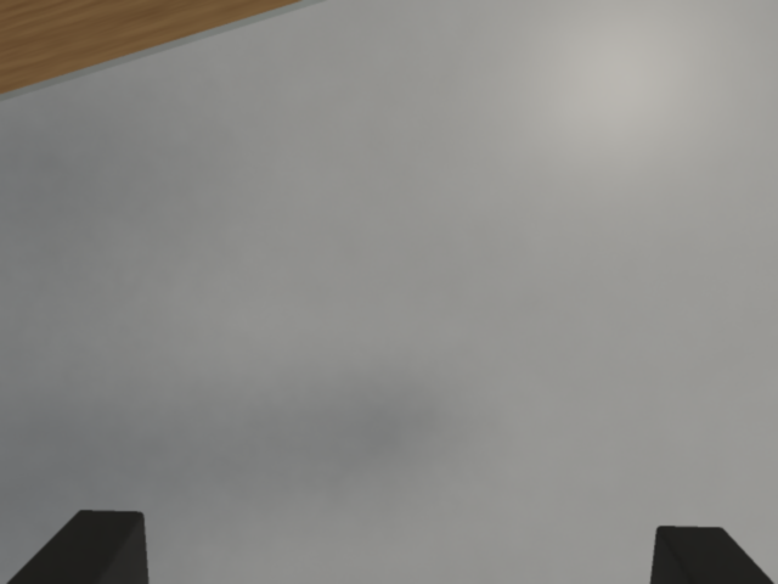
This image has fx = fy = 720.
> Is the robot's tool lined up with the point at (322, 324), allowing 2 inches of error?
yes
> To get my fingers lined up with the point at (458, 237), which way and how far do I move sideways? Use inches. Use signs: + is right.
0.6
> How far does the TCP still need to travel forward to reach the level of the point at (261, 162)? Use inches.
3.6
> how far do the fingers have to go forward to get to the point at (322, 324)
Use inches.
3.6
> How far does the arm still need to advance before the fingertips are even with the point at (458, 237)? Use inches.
3.6
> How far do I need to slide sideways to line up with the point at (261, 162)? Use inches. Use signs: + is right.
-1.4
